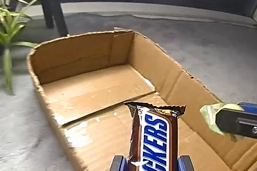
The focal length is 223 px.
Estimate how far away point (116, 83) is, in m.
0.32
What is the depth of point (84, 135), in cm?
24.2
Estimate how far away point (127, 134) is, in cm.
26.1
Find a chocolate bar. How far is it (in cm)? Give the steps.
Position in the image: (152, 161)
Endpoints: (128, 157), (176, 162)
Size in the image = √((176 − 128)² + (162 − 157)²) = 48 px
Actual size ≈ 2.5 cm
Distance = focal length × actual size / size in the image = 223 × 2.5 / 48 = 11.6 cm
